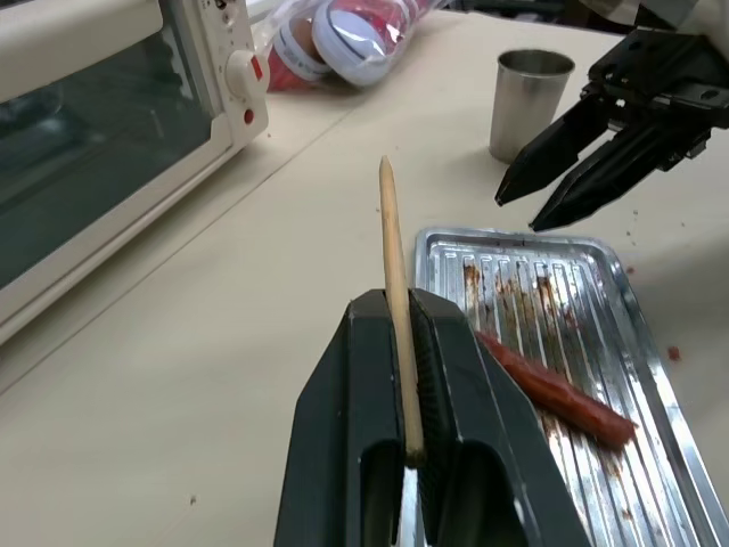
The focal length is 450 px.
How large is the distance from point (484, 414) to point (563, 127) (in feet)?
0.812

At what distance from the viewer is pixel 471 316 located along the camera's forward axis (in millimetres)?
278

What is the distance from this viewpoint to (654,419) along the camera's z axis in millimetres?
227

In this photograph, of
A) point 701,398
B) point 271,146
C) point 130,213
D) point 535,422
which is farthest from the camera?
point 271,146

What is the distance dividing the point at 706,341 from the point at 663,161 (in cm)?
12.6

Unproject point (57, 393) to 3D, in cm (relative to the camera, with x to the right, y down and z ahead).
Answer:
(-18.0, 7.3, 26.2)

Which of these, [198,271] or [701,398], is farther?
[198,271]

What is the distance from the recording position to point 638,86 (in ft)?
0.713

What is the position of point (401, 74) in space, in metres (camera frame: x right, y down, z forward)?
(0.051, -0.246, 0.556)

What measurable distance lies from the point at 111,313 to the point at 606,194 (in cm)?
31.4

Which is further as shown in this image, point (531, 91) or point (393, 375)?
point (531, 91)

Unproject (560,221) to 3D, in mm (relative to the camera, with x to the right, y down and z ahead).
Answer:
(109, -27, 243)

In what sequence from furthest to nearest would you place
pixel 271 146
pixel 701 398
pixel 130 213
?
pixel 271 146 > pixel 130 213 > pixel 701 398

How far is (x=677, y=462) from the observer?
8.23 inches

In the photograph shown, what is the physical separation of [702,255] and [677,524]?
0.684ft

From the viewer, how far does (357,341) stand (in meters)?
0.072

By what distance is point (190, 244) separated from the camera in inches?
13.77

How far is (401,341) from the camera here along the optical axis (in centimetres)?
8.0

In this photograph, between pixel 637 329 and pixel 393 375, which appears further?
pixel 637 329

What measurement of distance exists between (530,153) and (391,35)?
293 mm

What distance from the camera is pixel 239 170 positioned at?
419 millimetres

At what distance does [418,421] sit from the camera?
6.9 cm

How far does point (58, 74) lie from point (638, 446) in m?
0.345
